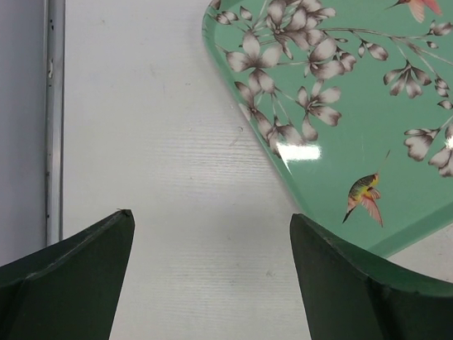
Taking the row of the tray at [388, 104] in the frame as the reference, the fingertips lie below it.
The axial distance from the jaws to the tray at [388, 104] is 18.6 centimetres.
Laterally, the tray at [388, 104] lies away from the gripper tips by 17.0 centimetres right.
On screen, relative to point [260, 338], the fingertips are higher.
